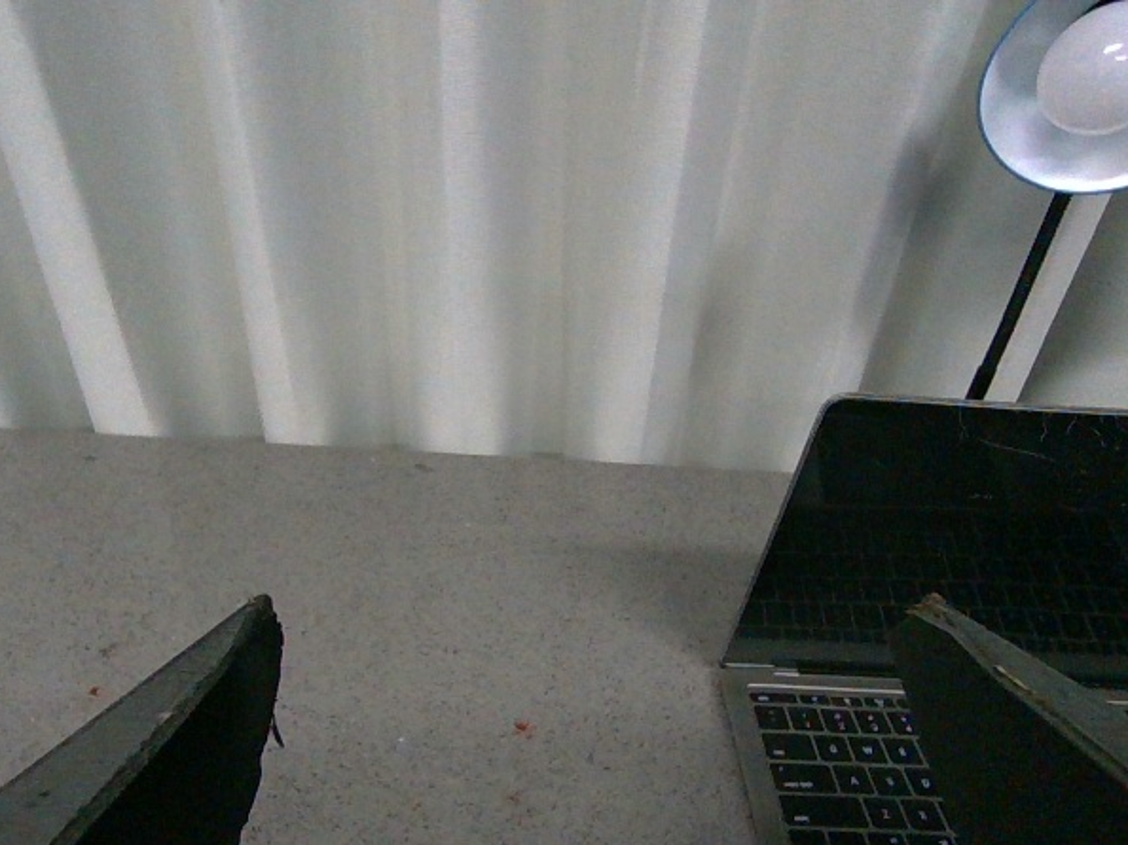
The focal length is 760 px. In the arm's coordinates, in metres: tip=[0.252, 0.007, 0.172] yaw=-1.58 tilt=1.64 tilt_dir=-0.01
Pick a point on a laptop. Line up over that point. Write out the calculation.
Laptop: pixel (990, 506)
Going straight down, the gripper lands: below the picture
Offset right in the picture ≈ 0.212 m
Offset up in the picture ≈ 0.222 m
Picture right, in the arm's axes = (cos(yaw), sin(yaw)) = (cos(-1.58), sin(-1.58)) = (-0.009, -1.000)
Picture up, in the arm's axes = (-sin(yaw), cos(yaw)) = (1.000, -0.009)
Move = offset right * picture right + offset up * picture up = 0.212 * (-0.009, -1.000) + 0.222 * (1.000, -0.009) = (0.220, -0.214) m
Goal = tip + move = (0.252, 0.007) + (0.220, -0.214) = (0.472, -0.207) m
Distance to move = sqrt(0.220^2 + (-0.214)^2) = 0.307 m
Lined up to begin with (within 0.02 m)? 0.307 >= 0.02, so no
